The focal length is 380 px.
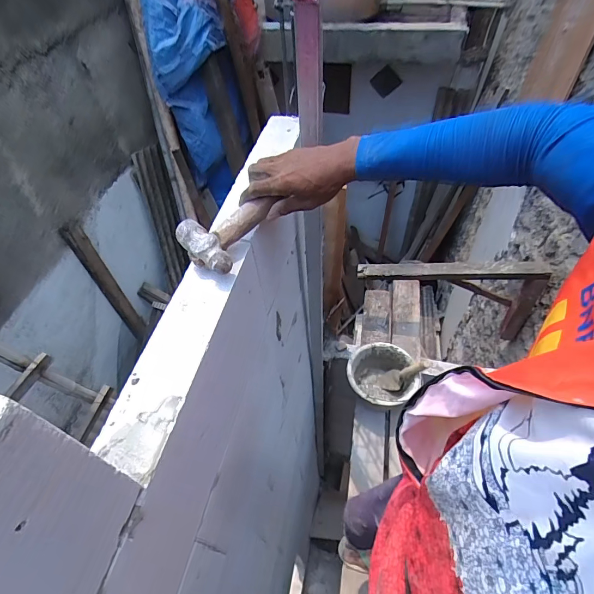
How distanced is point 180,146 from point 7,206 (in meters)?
1.034

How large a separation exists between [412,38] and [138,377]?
2.739m

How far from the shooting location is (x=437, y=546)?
0.330m

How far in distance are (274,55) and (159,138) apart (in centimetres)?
93.4

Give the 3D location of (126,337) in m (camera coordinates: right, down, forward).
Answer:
(-1.174, 0.279, 2.611)

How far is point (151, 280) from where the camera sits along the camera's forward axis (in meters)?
2.729

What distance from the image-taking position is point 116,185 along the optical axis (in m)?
2.336

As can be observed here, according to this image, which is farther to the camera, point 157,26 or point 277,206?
point 157,26

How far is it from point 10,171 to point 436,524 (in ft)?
6.863

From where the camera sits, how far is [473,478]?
0.270 meters

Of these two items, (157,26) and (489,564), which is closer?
(489,564)

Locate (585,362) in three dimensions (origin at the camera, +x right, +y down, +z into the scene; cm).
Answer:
(15.9, 3.6, 21.0)

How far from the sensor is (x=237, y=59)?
234.2 cm

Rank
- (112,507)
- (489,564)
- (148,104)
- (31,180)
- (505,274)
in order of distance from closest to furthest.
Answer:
(489,564), (112,507), (505,274), (31,180), (148,104)

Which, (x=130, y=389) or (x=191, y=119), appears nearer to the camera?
(x=130, y=389)

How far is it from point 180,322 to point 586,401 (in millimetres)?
411

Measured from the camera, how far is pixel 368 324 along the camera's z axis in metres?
1.697

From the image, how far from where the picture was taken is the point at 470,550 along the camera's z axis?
0.281m

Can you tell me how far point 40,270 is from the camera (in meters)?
1.941

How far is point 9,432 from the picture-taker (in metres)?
0.207

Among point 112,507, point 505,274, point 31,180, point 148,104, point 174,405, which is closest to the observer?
point 112,507

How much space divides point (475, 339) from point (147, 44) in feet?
8.222

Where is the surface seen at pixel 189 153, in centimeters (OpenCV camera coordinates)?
(-68.2, -91.5, 242.1)
